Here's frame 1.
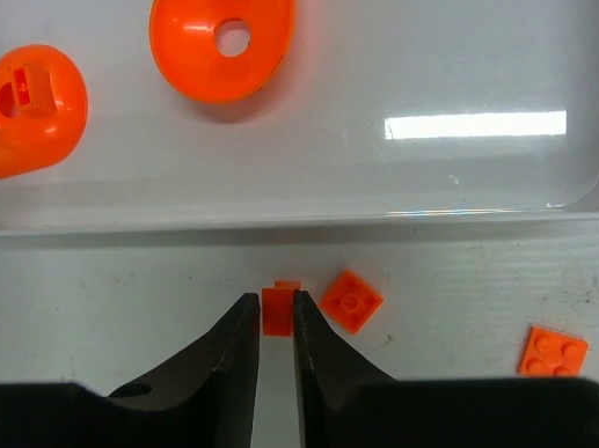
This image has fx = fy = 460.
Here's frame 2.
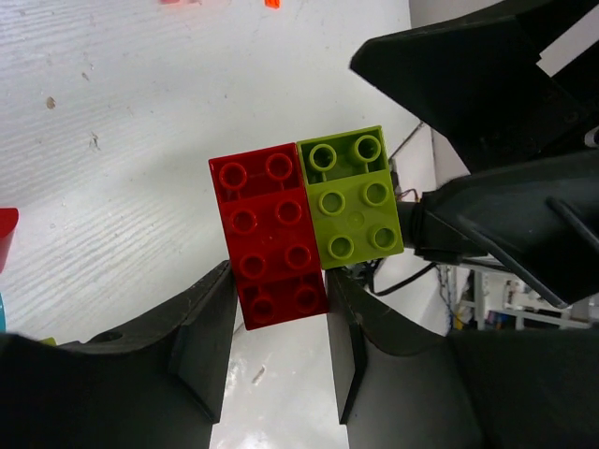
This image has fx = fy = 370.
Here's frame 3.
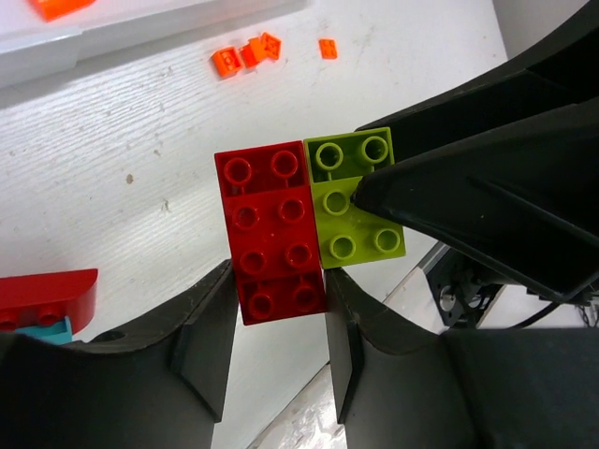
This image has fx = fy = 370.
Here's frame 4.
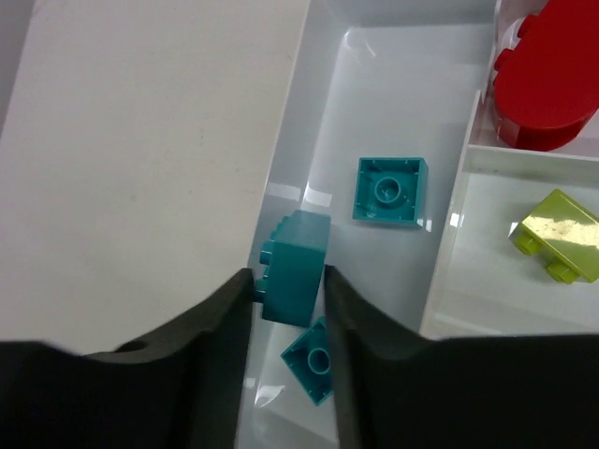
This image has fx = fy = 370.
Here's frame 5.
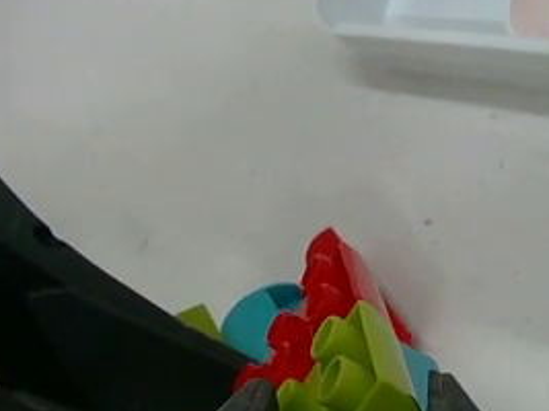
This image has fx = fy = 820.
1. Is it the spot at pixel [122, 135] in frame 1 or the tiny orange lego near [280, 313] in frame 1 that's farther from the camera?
spot at pixel [122, 135] in frame 1
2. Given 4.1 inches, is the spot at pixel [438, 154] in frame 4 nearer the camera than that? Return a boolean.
false
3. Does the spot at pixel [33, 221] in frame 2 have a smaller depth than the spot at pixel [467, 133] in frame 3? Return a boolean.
false
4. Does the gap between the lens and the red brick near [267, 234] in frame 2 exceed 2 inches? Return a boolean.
true
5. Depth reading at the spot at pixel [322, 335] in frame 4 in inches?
7.3
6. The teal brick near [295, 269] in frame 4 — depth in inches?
5.1
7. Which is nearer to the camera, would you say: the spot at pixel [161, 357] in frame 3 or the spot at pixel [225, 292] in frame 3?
spot at pixel [161, 357] in frame 3
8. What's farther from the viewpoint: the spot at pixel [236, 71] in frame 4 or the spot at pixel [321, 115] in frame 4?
spot at pixel [236, 71] in frame 4
